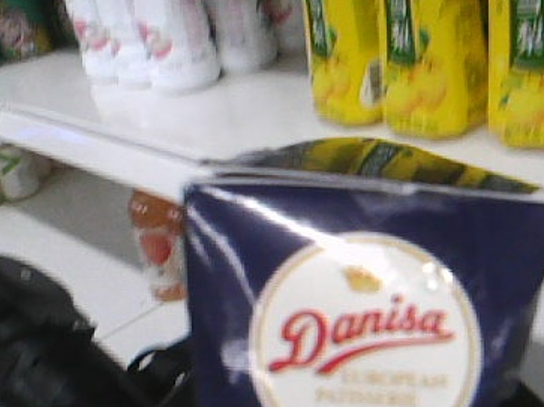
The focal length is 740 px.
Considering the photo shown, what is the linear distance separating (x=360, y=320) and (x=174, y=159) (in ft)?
1.533

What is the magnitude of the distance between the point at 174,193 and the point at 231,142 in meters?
0.058

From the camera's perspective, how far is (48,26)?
37.18 inches

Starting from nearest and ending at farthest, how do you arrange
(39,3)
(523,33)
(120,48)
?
1. (523,33)
2. (120,48)
3. (39,3)

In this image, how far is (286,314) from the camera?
7.9 cm

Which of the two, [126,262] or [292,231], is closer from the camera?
[292,231]

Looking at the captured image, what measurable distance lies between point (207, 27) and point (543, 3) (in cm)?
36.4

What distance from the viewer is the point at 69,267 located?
961mm

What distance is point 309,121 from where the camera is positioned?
0.529 metres

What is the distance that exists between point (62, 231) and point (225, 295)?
0.989 metres

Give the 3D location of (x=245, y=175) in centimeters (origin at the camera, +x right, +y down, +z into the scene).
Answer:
(-0.3, -0.3, 8.4)

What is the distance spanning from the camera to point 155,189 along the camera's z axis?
55.0cm

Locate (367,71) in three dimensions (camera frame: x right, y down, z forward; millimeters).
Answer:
(62, -86, 476)

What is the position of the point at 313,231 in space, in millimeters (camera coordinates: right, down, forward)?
(5, 3, 79)

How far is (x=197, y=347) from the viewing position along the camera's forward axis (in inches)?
3.25

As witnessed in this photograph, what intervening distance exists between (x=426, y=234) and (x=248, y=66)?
0.618 meters

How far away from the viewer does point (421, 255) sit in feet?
0.254

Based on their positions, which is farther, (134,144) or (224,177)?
(134,144)

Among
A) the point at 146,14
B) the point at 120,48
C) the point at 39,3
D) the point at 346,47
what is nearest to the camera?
the point at 346,47

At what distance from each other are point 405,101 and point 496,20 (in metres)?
0.077

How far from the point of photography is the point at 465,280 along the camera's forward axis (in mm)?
77

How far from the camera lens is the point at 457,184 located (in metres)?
0.080
